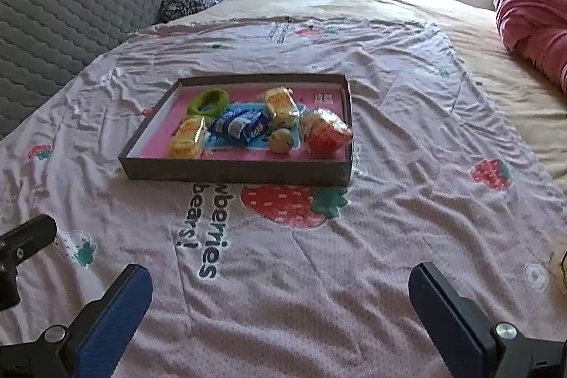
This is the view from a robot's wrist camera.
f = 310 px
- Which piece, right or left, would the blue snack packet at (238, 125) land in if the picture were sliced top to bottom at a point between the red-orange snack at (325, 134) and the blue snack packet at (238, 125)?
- Left
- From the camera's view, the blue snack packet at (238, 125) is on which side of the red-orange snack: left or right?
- Left
